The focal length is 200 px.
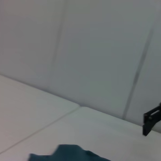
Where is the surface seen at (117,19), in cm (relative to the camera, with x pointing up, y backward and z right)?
(23.9, -80.5, 14.6)

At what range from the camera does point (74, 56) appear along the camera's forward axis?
0.899 m

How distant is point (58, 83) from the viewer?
3.121 feet

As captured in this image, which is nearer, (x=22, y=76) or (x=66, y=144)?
(x=66, y=144)

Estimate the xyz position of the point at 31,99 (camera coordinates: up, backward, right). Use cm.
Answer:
(-8.0, -83.6, -19.8)

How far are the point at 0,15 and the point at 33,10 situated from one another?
195mm

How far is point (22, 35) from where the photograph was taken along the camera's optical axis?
0.995 metres

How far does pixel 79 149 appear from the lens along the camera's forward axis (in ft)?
1.836

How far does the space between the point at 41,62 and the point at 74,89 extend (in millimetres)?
210

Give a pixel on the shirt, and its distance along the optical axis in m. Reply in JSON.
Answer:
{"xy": [71, 152], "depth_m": 0.540}

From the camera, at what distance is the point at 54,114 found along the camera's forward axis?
2.475ft

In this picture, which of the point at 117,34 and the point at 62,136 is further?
the point at 117,34

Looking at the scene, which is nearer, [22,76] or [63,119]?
[63,119]

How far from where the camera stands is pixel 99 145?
0.606m

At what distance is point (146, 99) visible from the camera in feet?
2.628

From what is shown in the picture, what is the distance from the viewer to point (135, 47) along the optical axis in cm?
79.0

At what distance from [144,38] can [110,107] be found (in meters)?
0.310

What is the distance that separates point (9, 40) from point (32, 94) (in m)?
0.325
